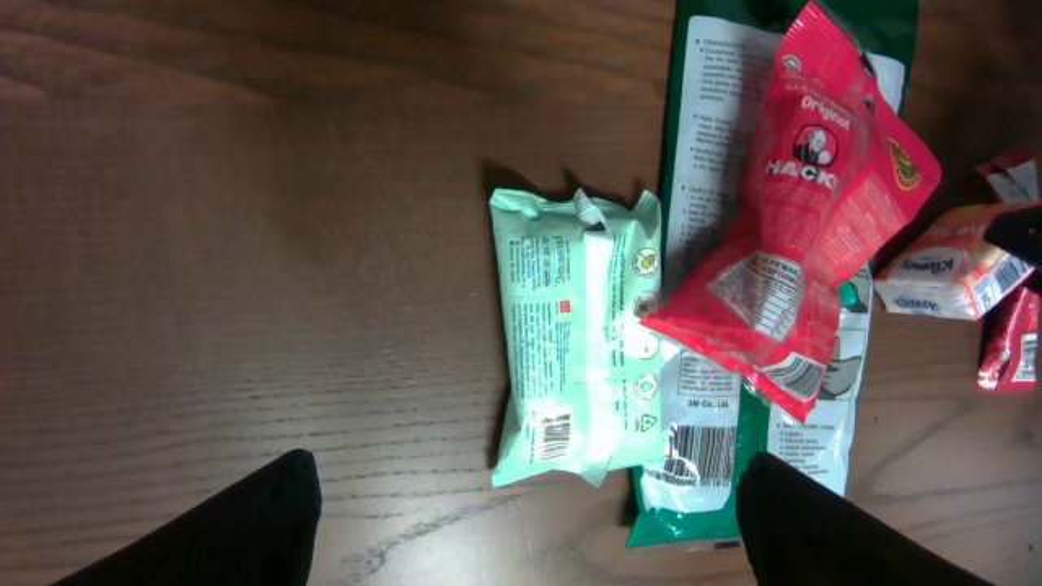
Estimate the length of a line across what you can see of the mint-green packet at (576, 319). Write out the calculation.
Real size ~ 12.7 cm
Edges: (576, 192), (578, 472)
Size in the image = sqrt((578 - 576)**2 + (472 - 192)**2) = 280 px
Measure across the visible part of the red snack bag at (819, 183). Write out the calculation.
Real size ~ 14.6 cm
Edges: (719, 364), (875, 83)
Size in the image = sqrt((875 - 719)**2 + (364 - 83)**2) = 321 px
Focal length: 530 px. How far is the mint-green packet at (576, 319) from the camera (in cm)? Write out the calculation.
Depth = focal length * real size / size in the image = 530 * 12.7 / 280 = 24.0 cm
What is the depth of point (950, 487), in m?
0.344
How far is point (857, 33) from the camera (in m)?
0.269
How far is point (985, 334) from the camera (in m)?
0.338
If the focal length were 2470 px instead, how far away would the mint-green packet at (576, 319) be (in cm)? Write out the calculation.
Depth = focal length * real size / size in the image = 2470 * 12.7 / 280 = 112.0 cm
